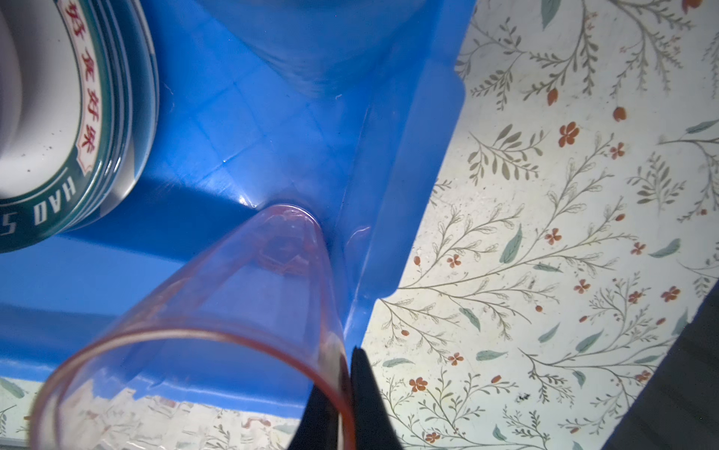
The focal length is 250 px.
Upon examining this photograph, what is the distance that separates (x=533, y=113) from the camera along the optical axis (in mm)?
187

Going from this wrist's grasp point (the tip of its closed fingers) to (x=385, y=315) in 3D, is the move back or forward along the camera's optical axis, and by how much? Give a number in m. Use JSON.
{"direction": "forward", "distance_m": 0.139}

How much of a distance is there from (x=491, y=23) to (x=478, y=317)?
0.734ft

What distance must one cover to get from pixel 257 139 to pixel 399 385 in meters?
0.26

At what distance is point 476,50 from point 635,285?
10.04 inches

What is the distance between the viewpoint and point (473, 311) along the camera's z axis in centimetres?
23.7

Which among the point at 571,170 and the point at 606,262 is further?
the point at 606,262

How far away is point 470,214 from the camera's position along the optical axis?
208 mm

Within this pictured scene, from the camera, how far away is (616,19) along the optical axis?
17.2 centimetres

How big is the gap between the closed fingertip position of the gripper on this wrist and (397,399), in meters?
0.22

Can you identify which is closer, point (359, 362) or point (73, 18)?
point (359, 362)

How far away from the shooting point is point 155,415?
247mm

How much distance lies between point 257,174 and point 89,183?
8.9 centimetres

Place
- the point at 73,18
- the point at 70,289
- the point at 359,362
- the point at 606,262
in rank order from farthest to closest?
the point at 606,262 → the point at 70,289 → the point at 73,18 → the point at 359,362

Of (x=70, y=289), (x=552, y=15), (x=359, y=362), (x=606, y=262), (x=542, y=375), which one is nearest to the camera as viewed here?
(x=359, y=362)

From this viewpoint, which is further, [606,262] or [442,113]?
[606,262]

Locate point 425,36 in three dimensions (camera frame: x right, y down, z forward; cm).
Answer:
(2.8, -6.1, 9.0)

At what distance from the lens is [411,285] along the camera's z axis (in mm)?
226

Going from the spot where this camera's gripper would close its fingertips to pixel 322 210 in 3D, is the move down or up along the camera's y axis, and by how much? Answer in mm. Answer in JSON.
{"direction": "up", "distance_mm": 57}

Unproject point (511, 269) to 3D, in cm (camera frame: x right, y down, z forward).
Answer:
(14.8, 4.2, 22.5)

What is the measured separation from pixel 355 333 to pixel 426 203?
65mm

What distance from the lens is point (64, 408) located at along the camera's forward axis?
83 mm

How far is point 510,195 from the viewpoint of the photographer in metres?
0.20

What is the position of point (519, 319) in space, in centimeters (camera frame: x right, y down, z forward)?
(16.7, 9.0, 24.2)

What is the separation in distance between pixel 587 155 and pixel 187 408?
418mm

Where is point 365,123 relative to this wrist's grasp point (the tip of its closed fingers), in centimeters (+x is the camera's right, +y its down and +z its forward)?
(1.5, -11.3, 8.3)

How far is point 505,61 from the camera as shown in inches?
6.94
